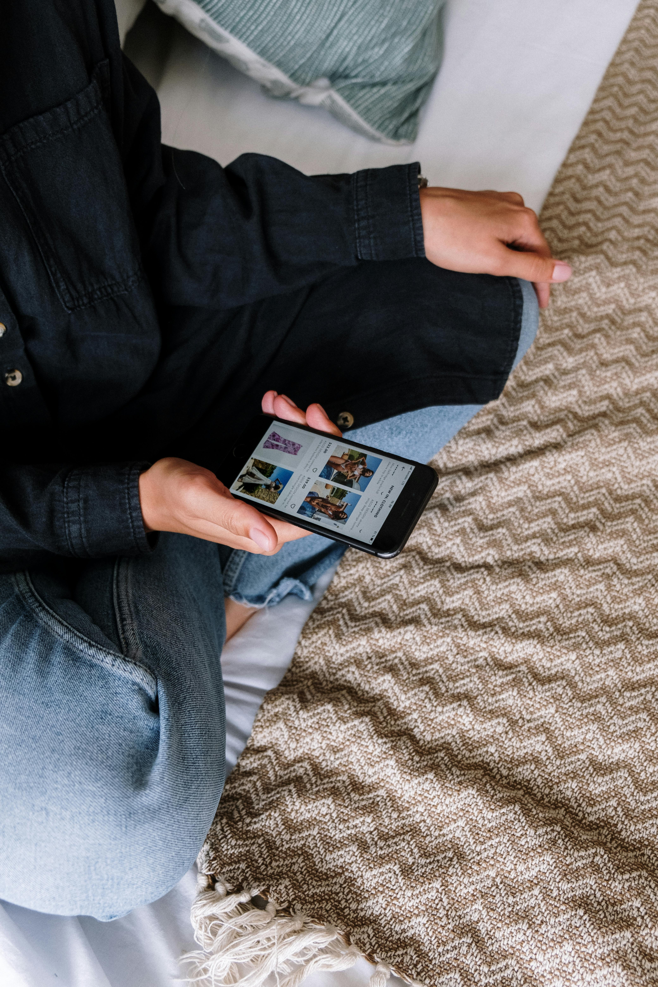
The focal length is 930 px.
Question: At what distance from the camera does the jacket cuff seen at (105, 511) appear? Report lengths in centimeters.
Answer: ~64.6cm

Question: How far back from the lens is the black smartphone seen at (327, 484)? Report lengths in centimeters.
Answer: ~65.8cm

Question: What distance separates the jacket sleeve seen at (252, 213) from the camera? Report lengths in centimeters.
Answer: ~73.8cm

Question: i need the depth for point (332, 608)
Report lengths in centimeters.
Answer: ~79.5cm

